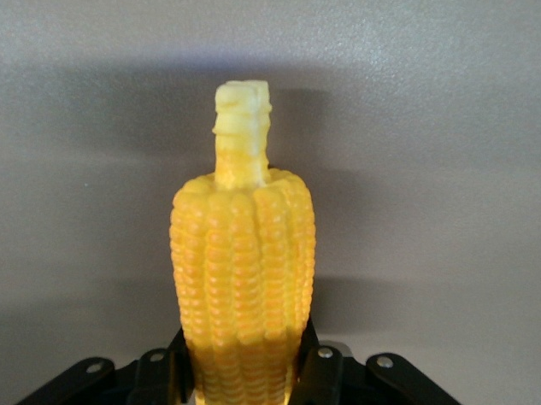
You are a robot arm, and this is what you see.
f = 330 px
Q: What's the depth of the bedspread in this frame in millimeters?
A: not in the image
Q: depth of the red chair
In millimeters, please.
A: not in this picture
